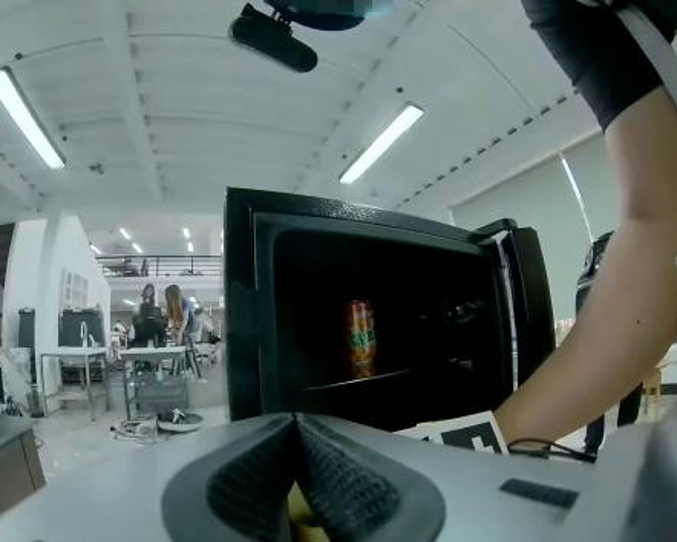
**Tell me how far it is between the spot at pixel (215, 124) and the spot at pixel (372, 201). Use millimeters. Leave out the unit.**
2933

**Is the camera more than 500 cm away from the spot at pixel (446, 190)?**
no

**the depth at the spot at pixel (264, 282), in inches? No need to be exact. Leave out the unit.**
7

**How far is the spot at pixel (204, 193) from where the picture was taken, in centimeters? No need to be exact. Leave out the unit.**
342

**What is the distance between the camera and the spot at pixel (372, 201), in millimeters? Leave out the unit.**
4379

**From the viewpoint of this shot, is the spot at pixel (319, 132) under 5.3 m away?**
yes

